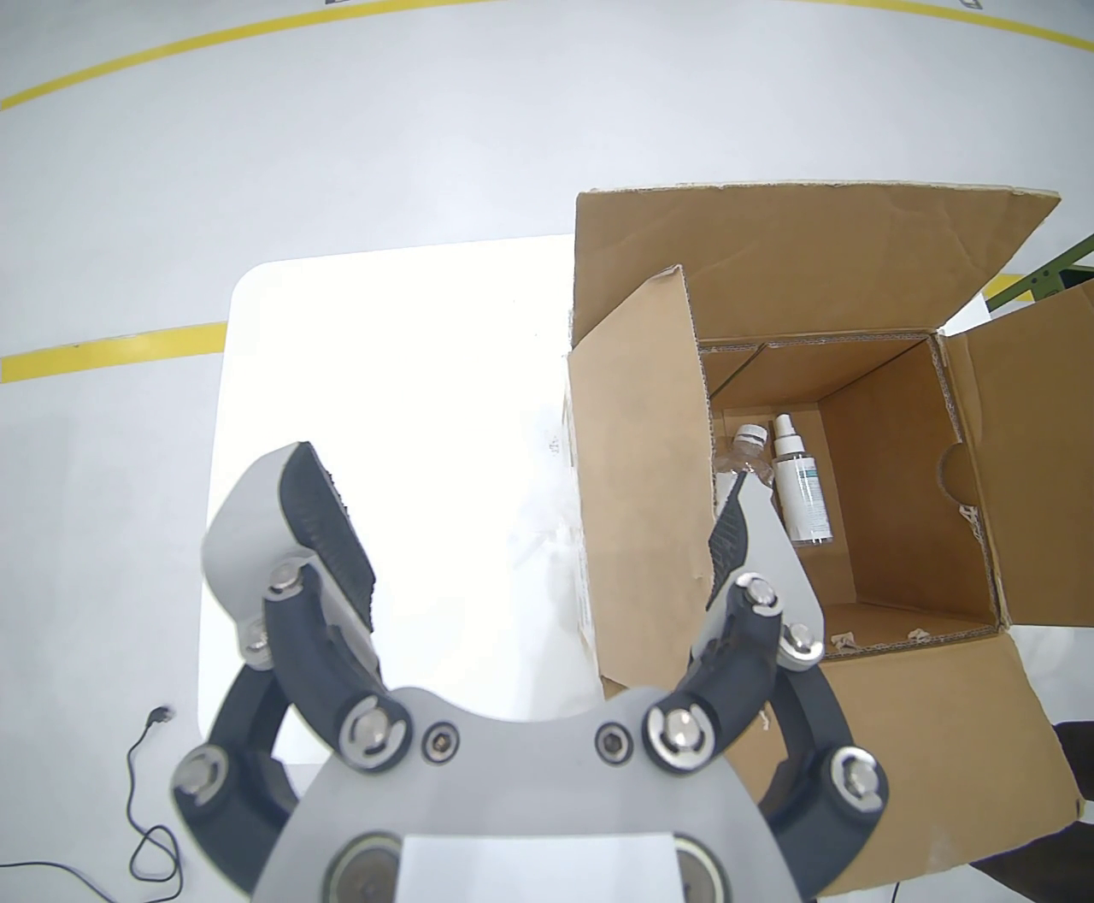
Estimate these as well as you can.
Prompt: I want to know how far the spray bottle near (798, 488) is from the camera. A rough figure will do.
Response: 41 cm

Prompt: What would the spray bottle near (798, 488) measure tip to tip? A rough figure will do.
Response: 14 cm

